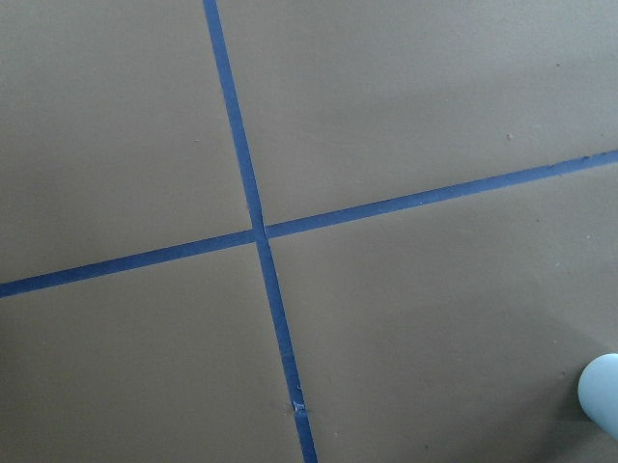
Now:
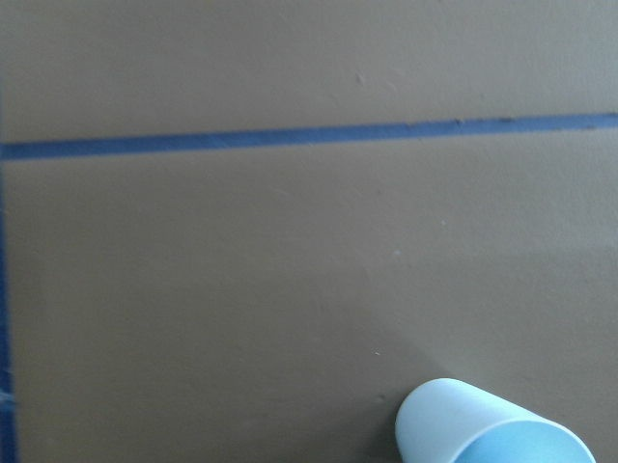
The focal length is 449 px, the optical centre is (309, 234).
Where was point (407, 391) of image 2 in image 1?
[581, 367]
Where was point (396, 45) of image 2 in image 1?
[532, 108]
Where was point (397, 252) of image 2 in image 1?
[557, 262]
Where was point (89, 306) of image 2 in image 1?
[345, 334]
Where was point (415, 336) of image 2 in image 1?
[581, 324]
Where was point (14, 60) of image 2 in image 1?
[267, 166]
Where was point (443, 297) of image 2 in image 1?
[597, 292]
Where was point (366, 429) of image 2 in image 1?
[555, 399]
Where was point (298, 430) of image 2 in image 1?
[506, 406]
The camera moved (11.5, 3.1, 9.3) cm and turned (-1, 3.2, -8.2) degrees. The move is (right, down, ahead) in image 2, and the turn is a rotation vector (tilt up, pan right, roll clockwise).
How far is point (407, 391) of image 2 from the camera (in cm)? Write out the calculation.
In image 1: (581, 367)
Lens distortion: small
Corrected for the turn = (581, 367) rotated by (1, -3.2, 8.2) degrees = (526, 389)
Parallax in x = 526 − 407 = 119 px
Pixels from centre = 526 − 309 = 217 px
Depth = (focal length × move right − pixels from centre × move ahead) / parallax = (449 × 11.5 − 217 × 9.3) / 119 = (5163.5 − 2018.1) / 119 = 3145.4 / 119 = 26.4 cm
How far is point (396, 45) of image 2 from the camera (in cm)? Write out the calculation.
In image 1: (532, 108)
Lens distortion: small
Corrected for the turn = (532, 108) rotated by (1, -3.2, 8.2) degrees = (518, 134)
Parallax in x = 518 − 396 = 122 px
Pixels from centre = 518 − 309 = 209 px
Depth = (focal length × move right − pixels from centre × move ahead) / parallax = (449 × 11.5 − 209 × 9.3) / 122 = (5163.5 − 1943.7) / 122 = 3219.8 / 122 = 26.4 cm
